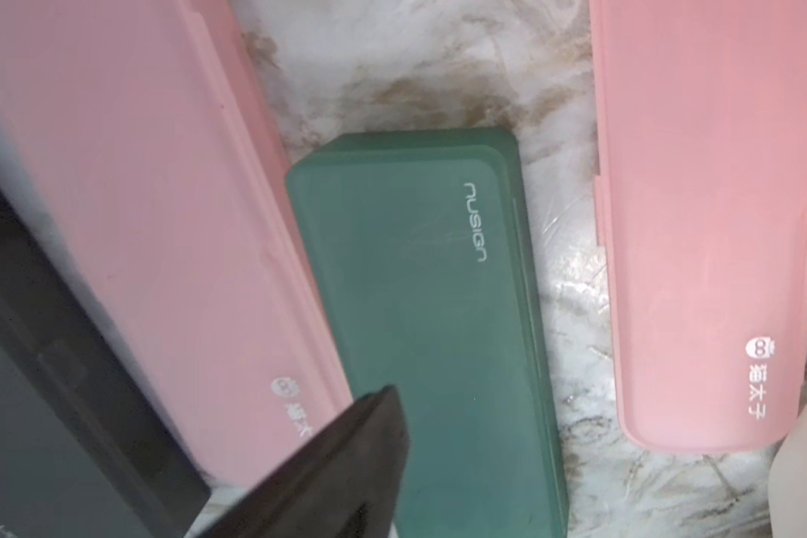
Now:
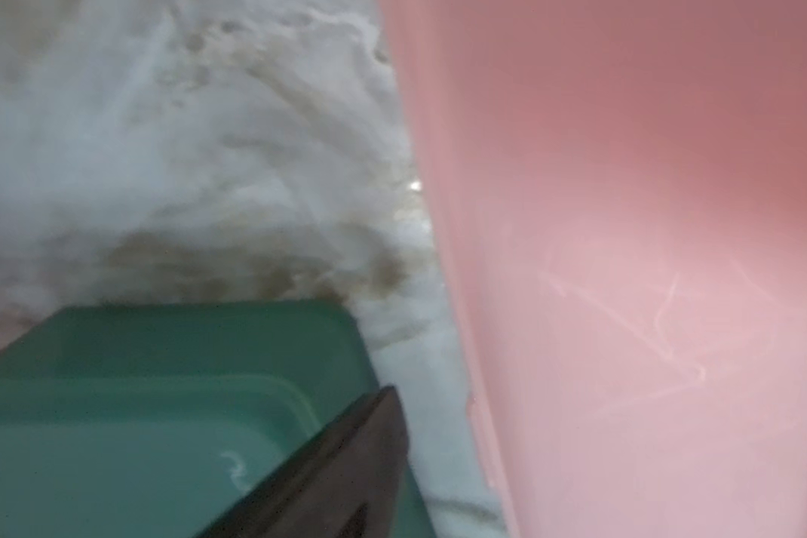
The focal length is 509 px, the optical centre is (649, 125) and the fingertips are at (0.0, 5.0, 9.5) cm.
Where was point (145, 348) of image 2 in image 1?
[406, 143]
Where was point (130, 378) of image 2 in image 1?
[408, 151]
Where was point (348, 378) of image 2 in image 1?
[516, 173]
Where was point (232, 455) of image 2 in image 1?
[471, 185]
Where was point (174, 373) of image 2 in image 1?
[432, 148]
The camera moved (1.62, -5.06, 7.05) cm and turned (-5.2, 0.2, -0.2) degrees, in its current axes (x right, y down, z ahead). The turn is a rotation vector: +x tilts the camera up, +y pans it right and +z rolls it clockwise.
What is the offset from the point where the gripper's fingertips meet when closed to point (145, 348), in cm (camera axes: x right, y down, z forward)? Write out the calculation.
In image 1: (406, 143)
Lens distortion: small
With the camera's turn undone = (406, 143) rotated by (5.2, -0.2, 0.2) degrees = (404, 96)
Shift in x = 404 − 145 = 259 px
Pixels from centre = 404 − 649 = -245 px
Depth = (focal length × move right − pixels from centre × move ahead) ÷ shift = (509 × 1.62 − (-245) × 7.05) ÷ 259 = (824.58 − (-1727.25)) ÷ 259 = 2551.83 ÷ 259 = 9.9 cm
Right of the camera ≈ -9.8 cm
Down from the camera ≈ 4.0 cm
From the fingertips = (right, down, depth) − fingertips = (-9.8, 4.0, 9.9) − (0.0, 5.0, 9.5) = (-9.8, -1.0, 0.4) cm
Between the fingers? no
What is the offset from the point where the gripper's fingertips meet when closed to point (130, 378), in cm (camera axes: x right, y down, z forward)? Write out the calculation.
In image 1: (408, 151)
Lens distortion: small
With the camera's turn undone = (408, 151) rotated by (5.2, -0.2, 0.2) degrees = (406, 104)
Shift in x = 406 − 130 = 276 px
Pixels from centre = 406 − 649 = -243 px
Depth = (focal length × move right − pixels from centre × move ahead) ÷ shift = (509 × 1.62 − (-243) × 7.05) ÷ 276 = (824.58 − (-1713.15)) ÷ 276 = 2537.73 ÷ 276 = 9.2 cm
Right of the camera ≈ -9.4 cm
Down from the camera ≈ 4.3 cm
From the fingertips = (right, down, depth) − fingertips = (-9.4, 4.3, 9.2) − (0.0, 5.0, 9.5) = (-9.4, -0.7, -0.3) cm
Between the fingers? no
